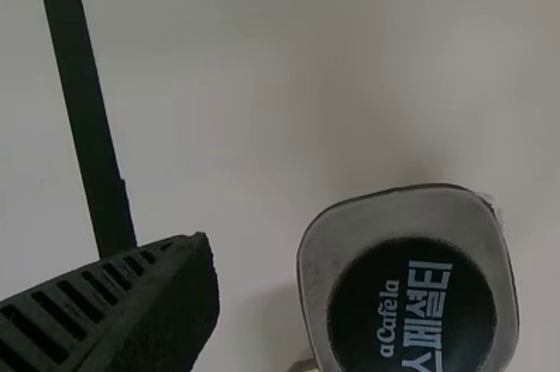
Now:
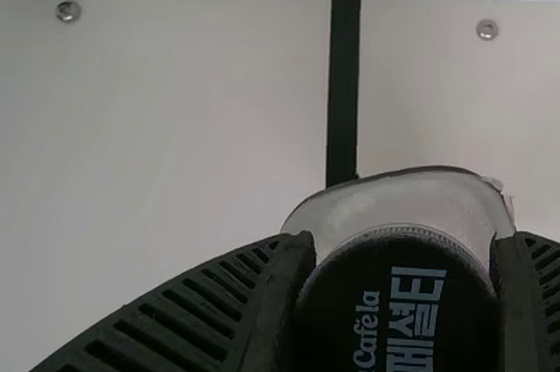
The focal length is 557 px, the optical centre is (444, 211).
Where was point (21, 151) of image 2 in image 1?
out of view
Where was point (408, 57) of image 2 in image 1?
[150, 27]
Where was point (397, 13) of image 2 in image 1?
out of view
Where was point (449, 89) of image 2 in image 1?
[208, 54]
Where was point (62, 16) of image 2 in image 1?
out of view
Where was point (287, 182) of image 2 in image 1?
[43, 208]
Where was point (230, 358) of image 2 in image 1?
on the gripper
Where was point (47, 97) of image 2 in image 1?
out of view
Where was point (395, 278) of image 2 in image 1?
moved
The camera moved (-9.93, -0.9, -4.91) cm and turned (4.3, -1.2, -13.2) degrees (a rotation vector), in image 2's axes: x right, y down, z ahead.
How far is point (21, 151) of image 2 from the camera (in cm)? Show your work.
In image 1: out of view, so can't triangulate
Estimated depth ≈ 32.4 cm
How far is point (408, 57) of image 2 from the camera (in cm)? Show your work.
In image 1: (150, 27)
Lens distortion: small
With the camera's turn undone = (150, 27) rotated by (-4.3, 1.2, 13.2) degrees = (215, 15)
Parallax in x = 215 - 408 = -193 px
Pixels from centre = 215 - 444 = -229 px
Depth = (focal length * move right - pixels from centre * move ahead) / parallax = (557 * (-9.93) - (-229) * (-4.91)) / (-193) = (-5531.01 - 1124.39) / (-193) = -6655.4 / (-193) = 34.5 cm
